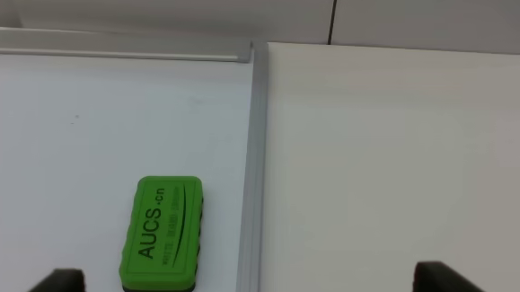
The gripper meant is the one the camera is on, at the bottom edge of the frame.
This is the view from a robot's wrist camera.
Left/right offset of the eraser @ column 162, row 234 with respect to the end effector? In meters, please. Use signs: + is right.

-0.053

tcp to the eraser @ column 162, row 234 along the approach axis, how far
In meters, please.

0.285

